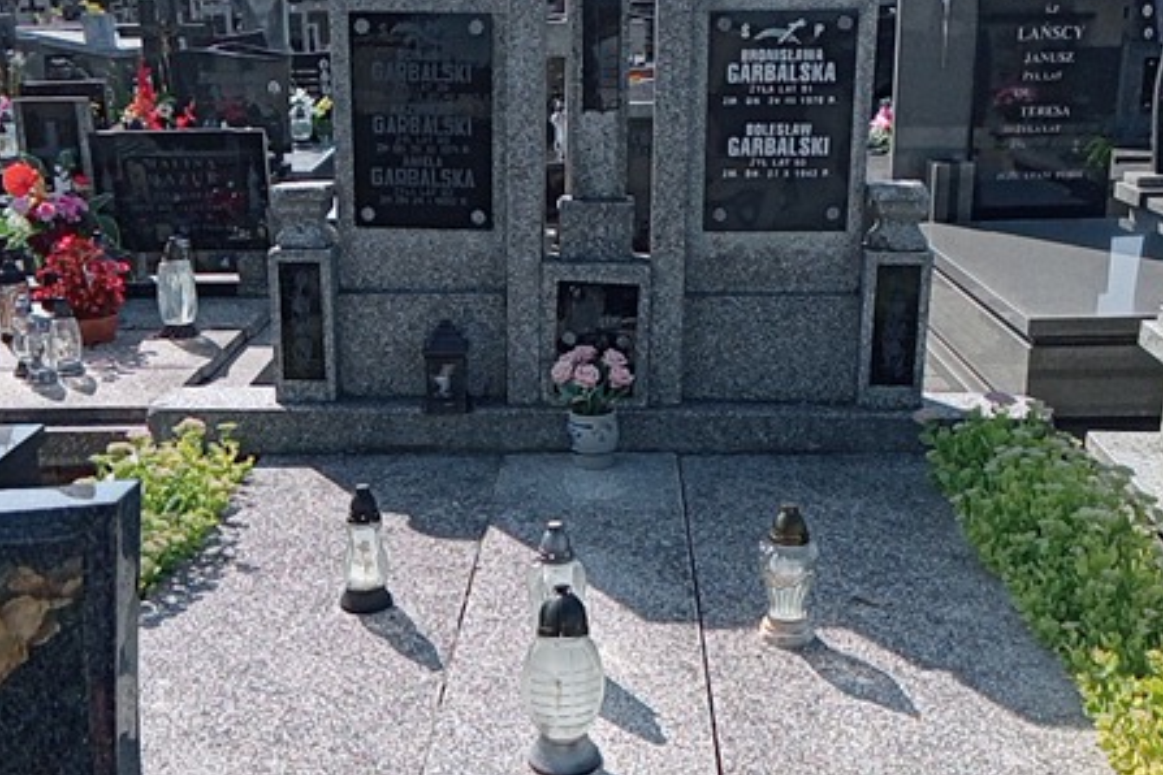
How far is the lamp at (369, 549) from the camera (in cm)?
272.2
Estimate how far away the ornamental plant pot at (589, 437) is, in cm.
368.4
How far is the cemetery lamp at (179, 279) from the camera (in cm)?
459.8
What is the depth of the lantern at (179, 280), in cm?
459.8
